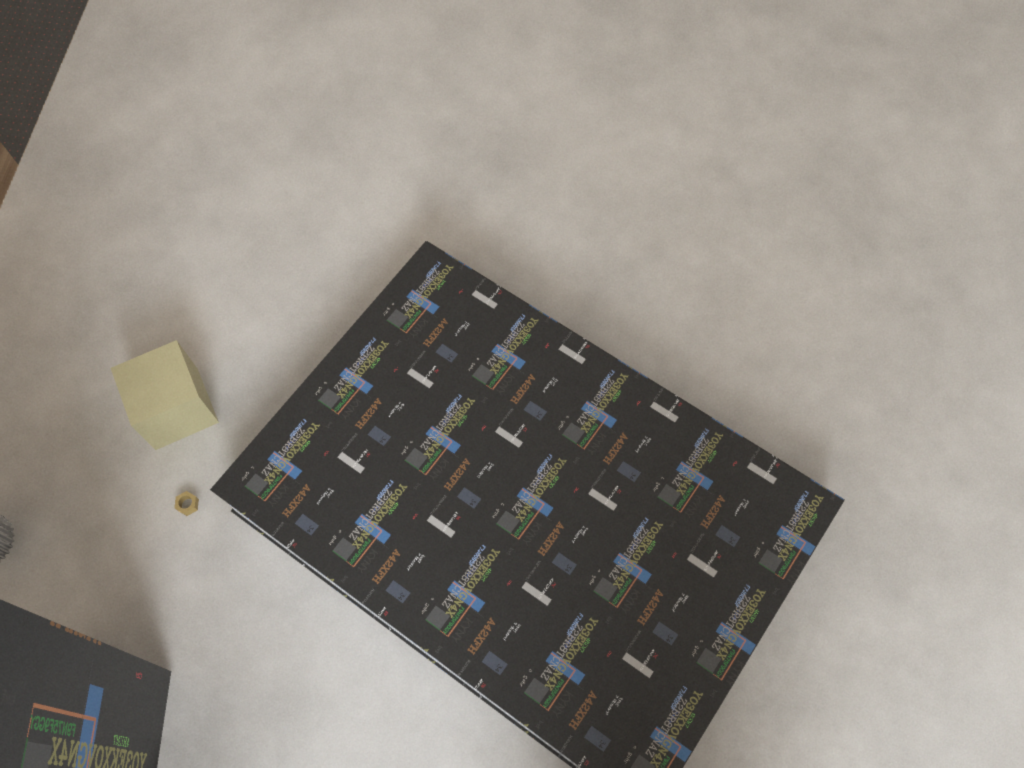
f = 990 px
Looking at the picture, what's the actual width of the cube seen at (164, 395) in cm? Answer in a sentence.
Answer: The physical width of the cube seen at (164, 395) comes out to 3.6 centimeters.
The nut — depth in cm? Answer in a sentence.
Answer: The nut has a depth from the camera of 47.3 centimeters.
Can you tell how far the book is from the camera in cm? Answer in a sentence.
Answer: The image puts the book at a depth of 43.5 centimeters.
